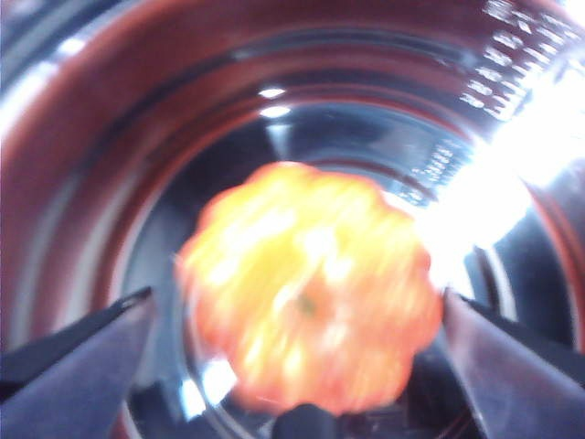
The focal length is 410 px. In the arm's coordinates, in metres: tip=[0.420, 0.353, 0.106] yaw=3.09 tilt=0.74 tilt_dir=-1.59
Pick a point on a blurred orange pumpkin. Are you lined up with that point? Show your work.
Blurred orange pumpkin: pixel (311, 293)
Going straight down, the gripper lands at: (299, 297)
Gap right in the image ≈ 0.004 m
Gap up in the image ≈ -0.003 m
Image right, in the arm's axes = (cos(yaw), sin(yaw)) = (cos(3.09), sin(3.09)) = (-0.999, 0.052)
Image up, in the arm's axes = (-sin(yaw), cos(yaw)) = (-0.052, -0.999)
Move = gap right × image right + gap up × image up = 0.004 × (-0.999, 0.052) + (-0.003) × (-0.052, -0.999) = (-0.004, 0.003) m
Goal = tip + move = (0.420, 0.353) + (-0.004, 0.003) = (0.416, 0.356) m
Length of the move = √((-0.004)² + 0.003²) = 0.005 m
Lined up (within 0.02 m)? 0.005 < 0.02, so yes
